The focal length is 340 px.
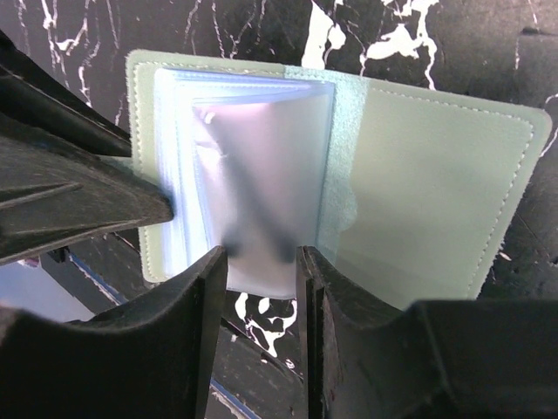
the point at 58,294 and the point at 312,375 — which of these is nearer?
the point at 312,375

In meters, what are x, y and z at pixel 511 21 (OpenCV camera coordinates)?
(0.073, -0.060, 0.106)

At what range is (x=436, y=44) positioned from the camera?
0.12 m

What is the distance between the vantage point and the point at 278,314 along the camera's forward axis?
0.21 metres

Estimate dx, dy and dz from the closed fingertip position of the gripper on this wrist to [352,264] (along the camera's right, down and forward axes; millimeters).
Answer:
(42, 7, 9)

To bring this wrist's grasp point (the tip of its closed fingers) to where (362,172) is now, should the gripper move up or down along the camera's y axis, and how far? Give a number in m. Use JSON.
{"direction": "up", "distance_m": 0.034}

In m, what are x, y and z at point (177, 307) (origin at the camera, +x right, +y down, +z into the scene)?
(-0.023, 0.022, 0.078)

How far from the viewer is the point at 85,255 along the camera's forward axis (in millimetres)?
330

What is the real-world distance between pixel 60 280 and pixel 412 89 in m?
0.41

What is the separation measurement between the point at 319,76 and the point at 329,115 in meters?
0.02

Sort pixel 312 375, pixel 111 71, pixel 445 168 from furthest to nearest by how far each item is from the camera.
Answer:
pixel 111 71
pixel 445 168
pixel 312 375

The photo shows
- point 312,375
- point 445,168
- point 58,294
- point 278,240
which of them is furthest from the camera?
point 58,294

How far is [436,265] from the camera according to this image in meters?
0.14

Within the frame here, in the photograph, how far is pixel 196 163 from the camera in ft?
0.43

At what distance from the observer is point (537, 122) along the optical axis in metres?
0.11

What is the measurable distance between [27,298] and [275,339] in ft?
1.41

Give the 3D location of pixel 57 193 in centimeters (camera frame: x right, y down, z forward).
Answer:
(-8.2, -0.7, 12.5)

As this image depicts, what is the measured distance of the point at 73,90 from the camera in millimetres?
245

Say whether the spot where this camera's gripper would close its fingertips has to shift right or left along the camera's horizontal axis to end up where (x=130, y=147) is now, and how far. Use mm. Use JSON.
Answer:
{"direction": "left", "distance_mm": 53}

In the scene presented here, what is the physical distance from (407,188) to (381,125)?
0.03m

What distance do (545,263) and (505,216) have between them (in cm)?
2.2

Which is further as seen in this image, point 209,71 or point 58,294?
point 58,294

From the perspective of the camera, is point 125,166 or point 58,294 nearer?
point 125,166

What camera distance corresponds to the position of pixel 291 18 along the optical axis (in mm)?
143

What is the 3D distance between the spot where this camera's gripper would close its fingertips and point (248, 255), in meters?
0.006

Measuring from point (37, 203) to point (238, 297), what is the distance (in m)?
0.13

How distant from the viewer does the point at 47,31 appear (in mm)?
239
